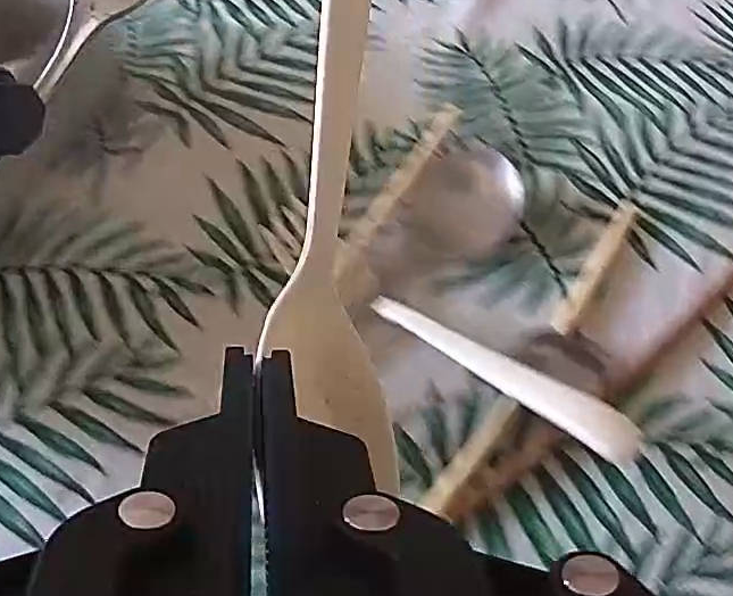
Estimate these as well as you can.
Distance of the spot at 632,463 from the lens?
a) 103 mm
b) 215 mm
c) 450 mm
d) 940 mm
b

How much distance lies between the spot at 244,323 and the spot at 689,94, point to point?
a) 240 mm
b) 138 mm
a

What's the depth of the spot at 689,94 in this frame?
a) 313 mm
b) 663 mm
a

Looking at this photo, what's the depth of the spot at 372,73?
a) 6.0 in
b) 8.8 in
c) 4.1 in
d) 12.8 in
d

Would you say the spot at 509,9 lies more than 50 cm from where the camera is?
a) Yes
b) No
b

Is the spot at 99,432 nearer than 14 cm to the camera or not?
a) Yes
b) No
b

